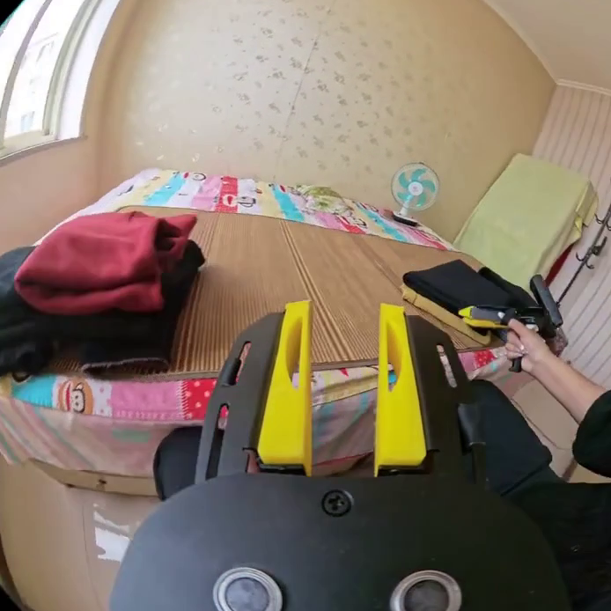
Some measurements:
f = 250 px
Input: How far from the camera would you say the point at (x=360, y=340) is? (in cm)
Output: 52 cm
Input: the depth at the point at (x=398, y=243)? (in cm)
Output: 125 cm
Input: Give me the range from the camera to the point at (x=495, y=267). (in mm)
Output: 1891 mm
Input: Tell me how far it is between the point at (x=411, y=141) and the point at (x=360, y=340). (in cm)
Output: 195 cm
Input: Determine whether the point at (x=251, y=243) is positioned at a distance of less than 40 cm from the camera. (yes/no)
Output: no
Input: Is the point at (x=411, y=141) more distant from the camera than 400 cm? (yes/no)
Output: no
